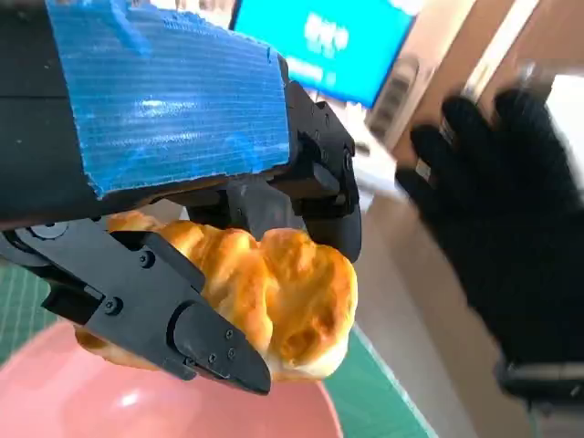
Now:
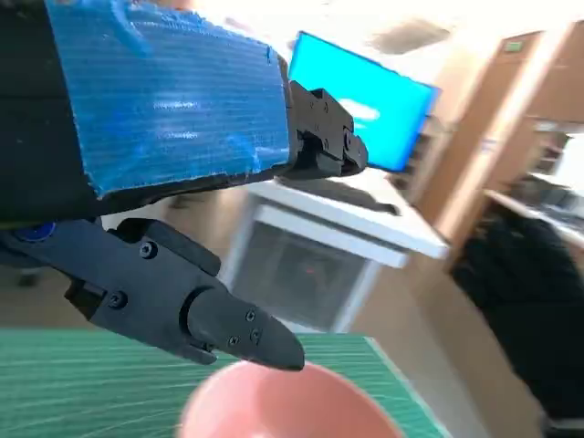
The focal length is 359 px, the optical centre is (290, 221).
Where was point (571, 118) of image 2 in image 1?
[554, 59]
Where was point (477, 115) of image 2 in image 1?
[459, 57]
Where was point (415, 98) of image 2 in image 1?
[391, 25]
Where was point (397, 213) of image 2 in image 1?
[369, 153]
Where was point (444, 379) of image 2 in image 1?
[411, 322]
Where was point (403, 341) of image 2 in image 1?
[373, 287]
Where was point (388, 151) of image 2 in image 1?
[360, 86]
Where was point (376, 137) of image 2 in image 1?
[346, 68]
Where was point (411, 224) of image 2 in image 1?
[381, 165]
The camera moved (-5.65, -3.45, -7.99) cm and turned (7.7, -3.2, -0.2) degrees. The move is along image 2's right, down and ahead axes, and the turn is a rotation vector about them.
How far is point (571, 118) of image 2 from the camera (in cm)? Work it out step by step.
Match in image 1: (554, 59)
Lens distortion: small
Corrected for the turn = (554, 59) rotated by (-7.7, 3.2, 0.2) degrees = (572, 109)
Shift in y = 109 - 118 = -9 px, too small to triangulate
Depth: about 254.4 cm
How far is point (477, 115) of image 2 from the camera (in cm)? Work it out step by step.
Match in image 1: (459, 57)
Lens distortion: small
Corrected for the turn = (459, 57) rotated by (-7.7, 3.2, 0.2) degrees = (475, 109)
Shift in y = 109 - 115 = -6 px, too small to triangulate
Depth: about 362.3 cm
